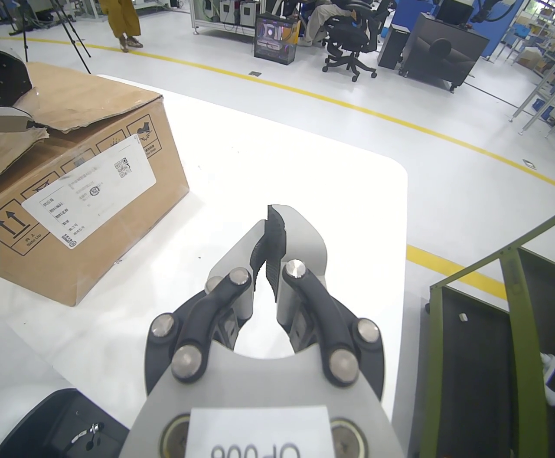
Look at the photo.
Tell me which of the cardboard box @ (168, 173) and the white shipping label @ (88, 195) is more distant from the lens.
That's the cardboard box.
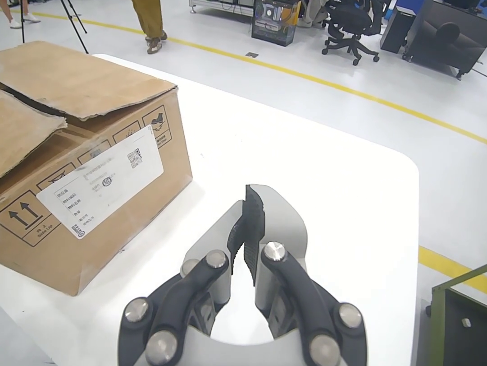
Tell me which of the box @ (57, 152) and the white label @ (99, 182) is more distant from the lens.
That's the white label.
